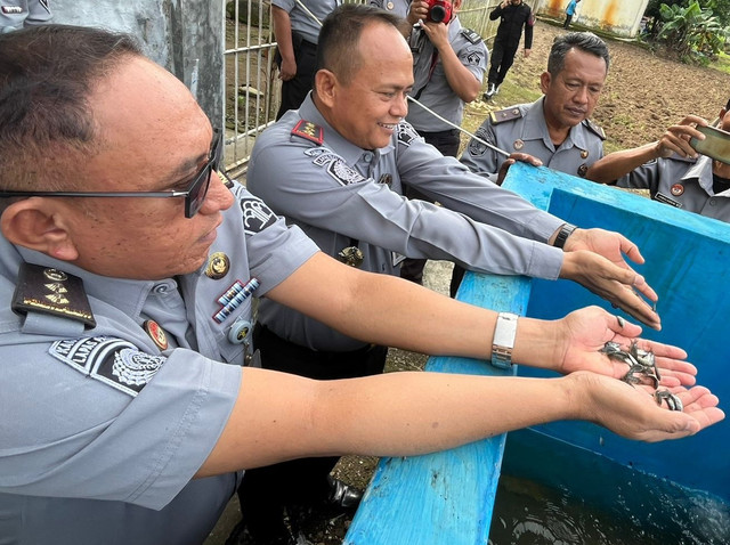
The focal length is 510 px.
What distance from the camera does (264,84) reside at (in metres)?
6.00

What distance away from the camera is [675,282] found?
206 centimetres

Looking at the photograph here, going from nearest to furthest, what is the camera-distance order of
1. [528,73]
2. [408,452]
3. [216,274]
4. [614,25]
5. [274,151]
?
1. [408,452]
2. [216,274]
3. [274,151]
4. [528,73]
5. [614,25]

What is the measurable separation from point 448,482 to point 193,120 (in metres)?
0.84

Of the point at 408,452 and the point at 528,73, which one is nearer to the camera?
the point at 408,452

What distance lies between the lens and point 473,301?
152 cm

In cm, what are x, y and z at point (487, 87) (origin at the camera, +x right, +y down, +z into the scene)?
(236, -357, 978)

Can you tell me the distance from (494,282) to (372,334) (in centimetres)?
47

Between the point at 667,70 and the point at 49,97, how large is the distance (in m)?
19.1

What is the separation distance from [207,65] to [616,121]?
9021 mm

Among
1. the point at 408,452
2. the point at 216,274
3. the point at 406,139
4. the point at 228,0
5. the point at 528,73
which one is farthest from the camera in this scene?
the point at 528,73

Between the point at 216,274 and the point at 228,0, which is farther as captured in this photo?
the point at 228,0

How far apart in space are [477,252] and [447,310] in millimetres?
337

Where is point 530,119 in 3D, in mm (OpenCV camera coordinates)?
(1020, -942, 3123)

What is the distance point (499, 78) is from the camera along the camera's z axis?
9.43 m

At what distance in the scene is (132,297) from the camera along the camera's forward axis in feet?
3.40

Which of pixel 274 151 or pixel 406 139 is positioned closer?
pixel 274 151

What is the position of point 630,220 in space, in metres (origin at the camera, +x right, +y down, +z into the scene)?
(1.06, -0.21, 2.02)

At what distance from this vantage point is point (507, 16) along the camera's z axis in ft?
29.7

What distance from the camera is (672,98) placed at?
12.2 metres

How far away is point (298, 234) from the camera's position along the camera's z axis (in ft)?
4.64

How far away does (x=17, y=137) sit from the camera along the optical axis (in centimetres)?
81

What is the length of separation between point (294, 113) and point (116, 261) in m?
1.27
